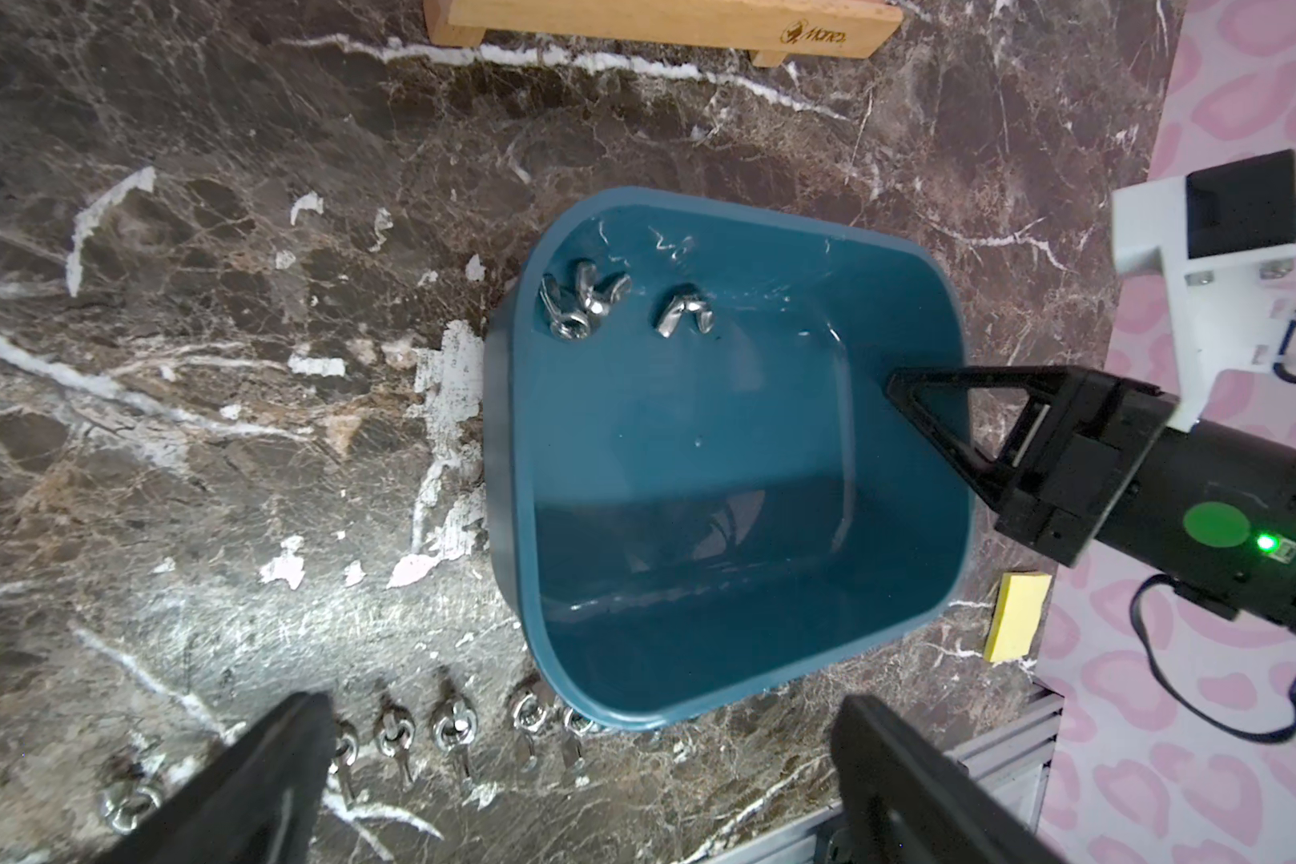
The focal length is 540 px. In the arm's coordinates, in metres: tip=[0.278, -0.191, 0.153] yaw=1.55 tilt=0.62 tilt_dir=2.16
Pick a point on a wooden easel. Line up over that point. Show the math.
Wooden easel: at (662, 5)
Going straight down, the gripper lands at: (402, 512)
Error right in the picture ≈ 0.075 m
Error up in the picture ≈ 0.163 m
Picture right, in the arm's axes = (cos(yaw), sin(yaw)) = (cos(1.55), sin(1.55)) = (0.021, 1.000)
Picture up, in the arm's axes = (-sin(yaw), cos(yaw)) = (-1.000, 0.021)
Move = error right · picture right + error up · picture up = 0.075 · (0.021, 1.000) + 0.163 · (-1.000, 0.021) = (-0.161, 0.078) m
New position = tip + move = (0.278, -0.191) + (-0.161, 0.078) = (0.117, -0.113) m
Distance to move = √((-0.161)² + 0.078²) = 0.179 m
Lined up before moving (within 0.02 m)? 0.179 ≥ 0.02, so no
